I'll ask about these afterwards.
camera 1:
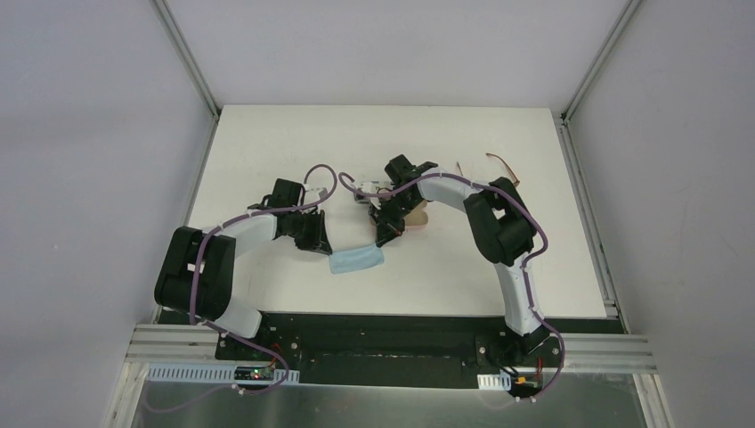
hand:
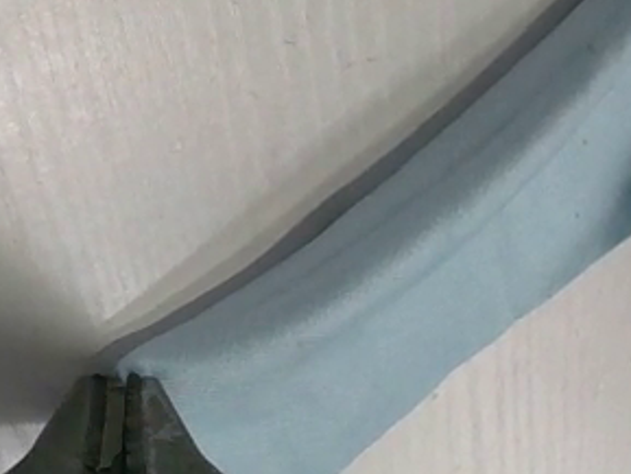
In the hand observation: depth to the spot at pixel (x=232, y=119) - 15cm
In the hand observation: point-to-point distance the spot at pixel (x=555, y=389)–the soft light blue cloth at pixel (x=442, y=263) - 8cm
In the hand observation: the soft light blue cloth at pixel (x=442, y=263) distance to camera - 19cm
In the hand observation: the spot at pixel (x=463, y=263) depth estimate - 19cm
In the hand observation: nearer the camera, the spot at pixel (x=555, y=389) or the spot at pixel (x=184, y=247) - the spot at pixel (x=184, y=247)
